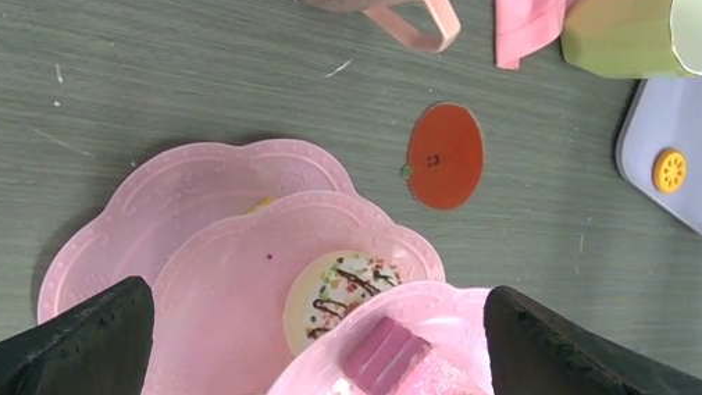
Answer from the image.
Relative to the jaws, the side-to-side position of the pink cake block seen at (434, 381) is 4.0cm to the right.
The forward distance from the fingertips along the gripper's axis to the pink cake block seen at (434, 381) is 0.8cm.
